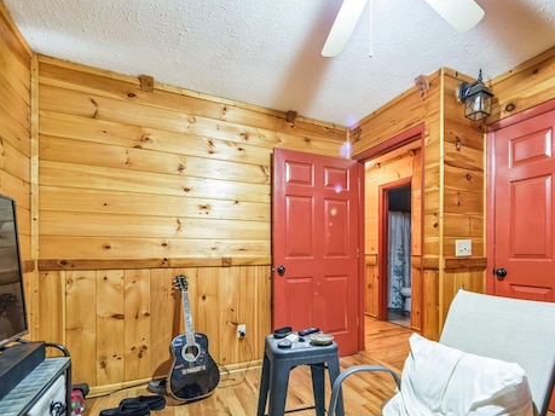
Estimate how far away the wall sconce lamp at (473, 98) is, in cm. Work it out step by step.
Edge pixels: (463, 81), (482, 120)
Real span ≈ 31.1 cm
Apparent span = √((482 − 463)² + (120 − 81)²) = 43 px
Focal length ≈ 320 px
Distance = focal length × real span / apparent span = 320 × 31.1 / 43 = 231.4 cm
